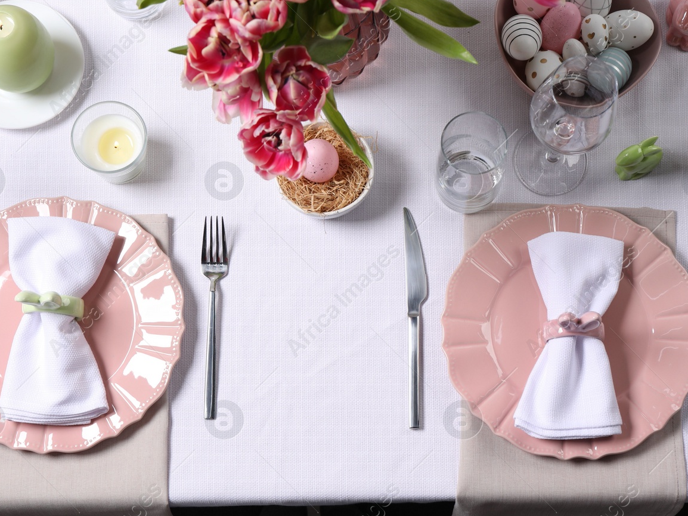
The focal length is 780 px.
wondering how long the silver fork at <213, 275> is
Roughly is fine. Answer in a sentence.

It's 21 cm long.

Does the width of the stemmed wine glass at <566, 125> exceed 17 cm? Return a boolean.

False

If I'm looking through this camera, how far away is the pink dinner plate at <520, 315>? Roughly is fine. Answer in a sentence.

That's 81 cm.

